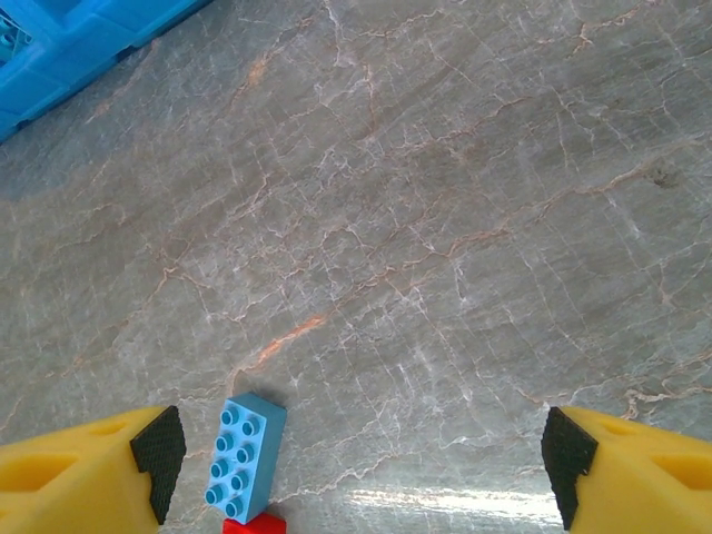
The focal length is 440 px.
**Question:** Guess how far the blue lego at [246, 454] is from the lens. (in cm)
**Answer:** It's roughly 24.0 cm from the lens.

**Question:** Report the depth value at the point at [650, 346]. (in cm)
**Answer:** 17.7 cm or so.

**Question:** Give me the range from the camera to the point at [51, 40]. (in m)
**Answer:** Its depth is about 0.291 m.

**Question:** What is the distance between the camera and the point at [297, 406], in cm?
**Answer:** Around 25.4 cm.

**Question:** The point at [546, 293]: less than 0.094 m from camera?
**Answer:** No

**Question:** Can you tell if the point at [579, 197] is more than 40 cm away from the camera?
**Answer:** No

